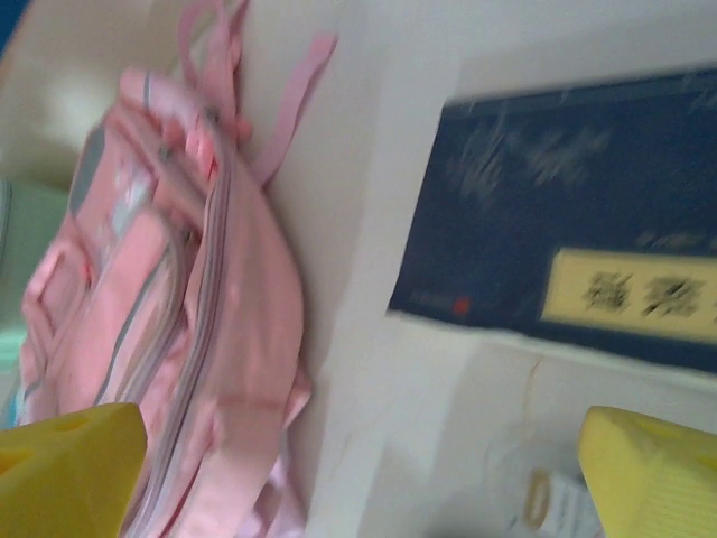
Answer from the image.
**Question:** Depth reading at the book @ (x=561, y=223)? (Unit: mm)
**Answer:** 199 mm.

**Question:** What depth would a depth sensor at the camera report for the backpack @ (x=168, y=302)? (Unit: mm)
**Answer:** 293 mm.

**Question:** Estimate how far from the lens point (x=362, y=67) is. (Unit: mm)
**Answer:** 316 mm.

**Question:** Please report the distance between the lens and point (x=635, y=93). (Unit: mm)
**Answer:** 196 mm.

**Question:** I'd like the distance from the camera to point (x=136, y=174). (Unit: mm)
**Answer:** 395 mm.

